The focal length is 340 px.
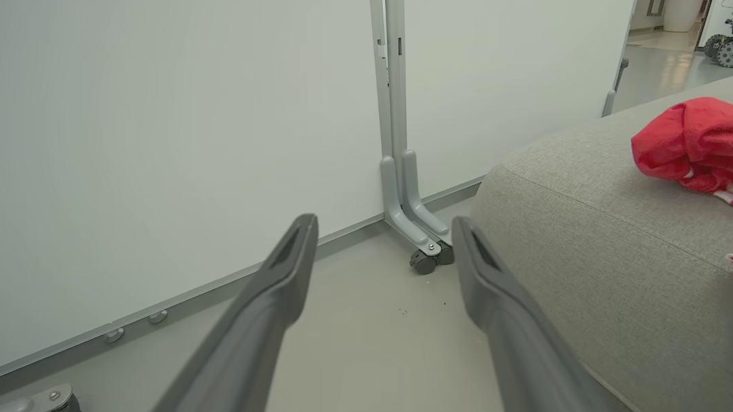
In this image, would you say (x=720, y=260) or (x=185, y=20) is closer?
(x=720, y=260)

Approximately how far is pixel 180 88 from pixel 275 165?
21.6 centimetres

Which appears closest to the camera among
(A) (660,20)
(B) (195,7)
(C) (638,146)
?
(C) (638,146)

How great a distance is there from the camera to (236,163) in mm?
652

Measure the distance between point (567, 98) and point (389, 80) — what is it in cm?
73.7

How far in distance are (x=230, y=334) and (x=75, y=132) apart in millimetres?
617

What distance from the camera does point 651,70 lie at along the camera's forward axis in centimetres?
276.7

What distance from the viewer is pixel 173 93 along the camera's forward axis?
1.805 feet

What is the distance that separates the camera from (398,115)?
79.7 centimetres

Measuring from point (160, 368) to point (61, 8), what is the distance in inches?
24.35

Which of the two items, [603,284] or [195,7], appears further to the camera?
[195,7]

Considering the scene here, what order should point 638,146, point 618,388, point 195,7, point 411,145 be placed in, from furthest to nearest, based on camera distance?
point 411,145 → point 195,7 → point 618,388 → point 638,146

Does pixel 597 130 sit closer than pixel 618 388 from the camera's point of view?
No

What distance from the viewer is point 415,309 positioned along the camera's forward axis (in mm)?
711

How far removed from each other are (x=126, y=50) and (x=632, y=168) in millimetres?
744

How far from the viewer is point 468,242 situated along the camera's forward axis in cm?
9.2

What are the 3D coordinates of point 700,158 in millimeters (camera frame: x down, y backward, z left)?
(-51, -339, -362)

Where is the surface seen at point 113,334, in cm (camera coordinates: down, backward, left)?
(27.4, -70.1, 53.8)

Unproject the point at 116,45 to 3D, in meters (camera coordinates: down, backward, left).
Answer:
(-0.237, -0.486, 0.368)

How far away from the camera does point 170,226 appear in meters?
0.633

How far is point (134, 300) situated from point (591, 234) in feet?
2.605

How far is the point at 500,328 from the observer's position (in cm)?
7.3

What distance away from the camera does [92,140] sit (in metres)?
0.518
